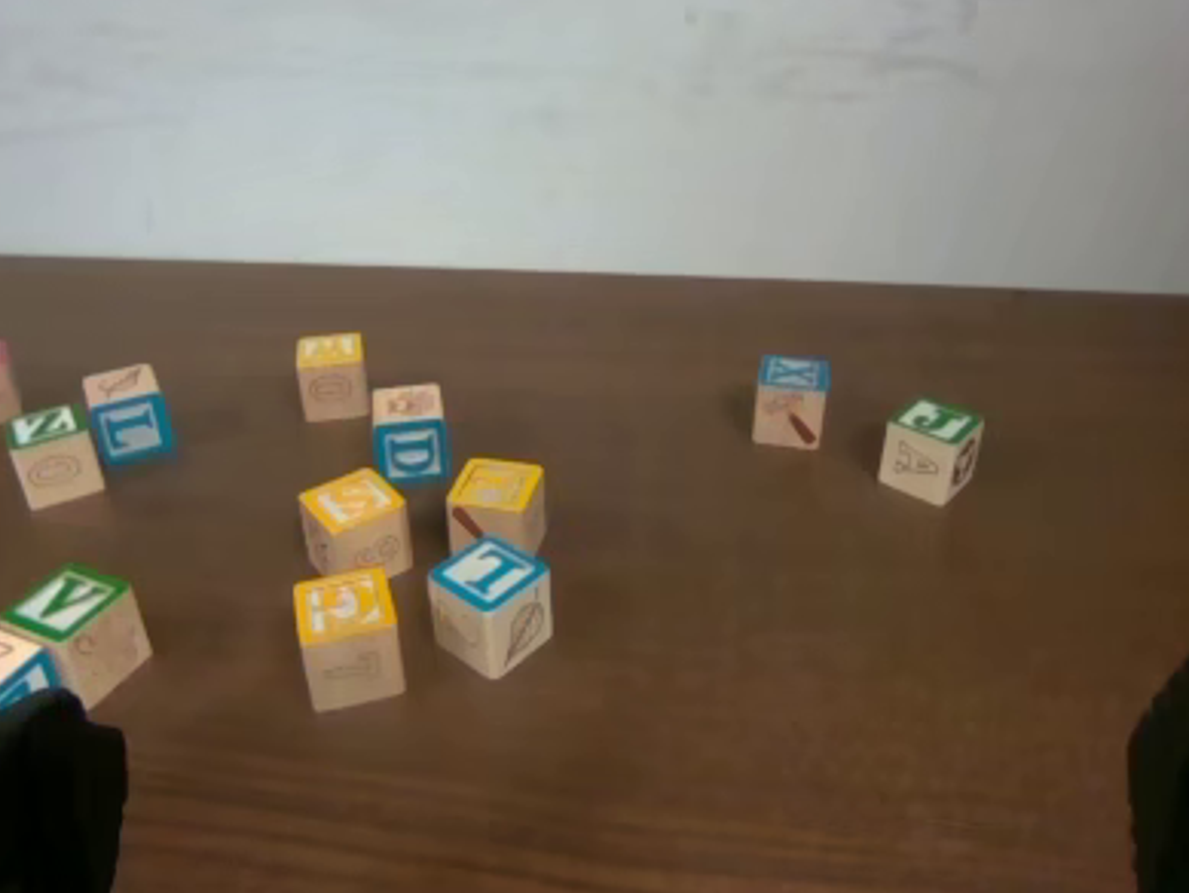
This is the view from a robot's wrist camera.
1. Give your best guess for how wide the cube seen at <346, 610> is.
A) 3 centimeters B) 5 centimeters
A
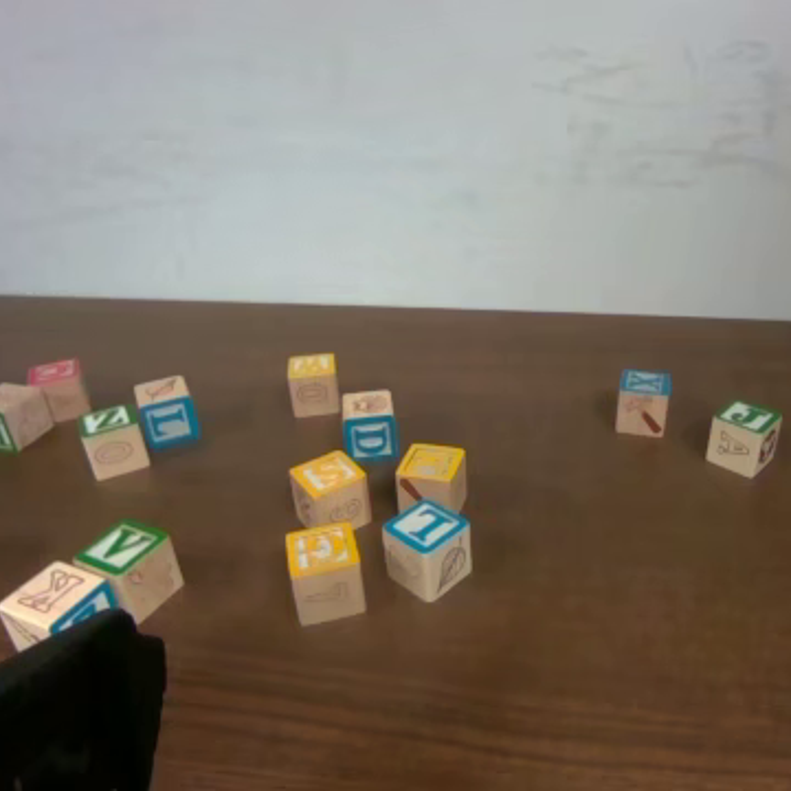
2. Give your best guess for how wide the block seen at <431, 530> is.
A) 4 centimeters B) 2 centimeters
A
